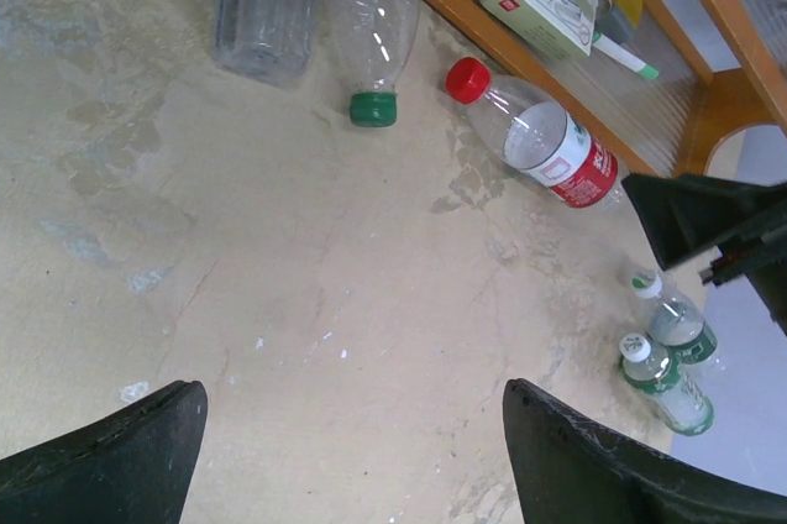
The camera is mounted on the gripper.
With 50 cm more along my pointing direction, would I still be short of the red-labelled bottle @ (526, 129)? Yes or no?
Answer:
No.
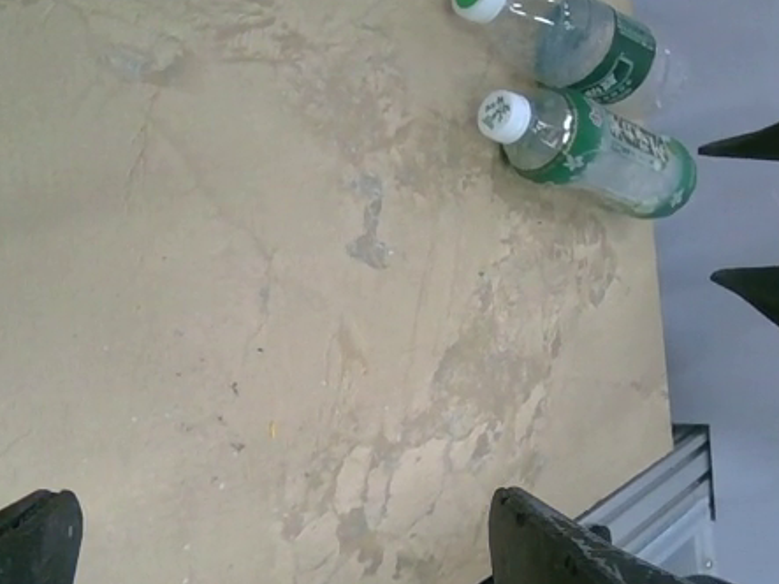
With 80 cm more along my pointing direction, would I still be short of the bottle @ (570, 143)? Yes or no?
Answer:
No.
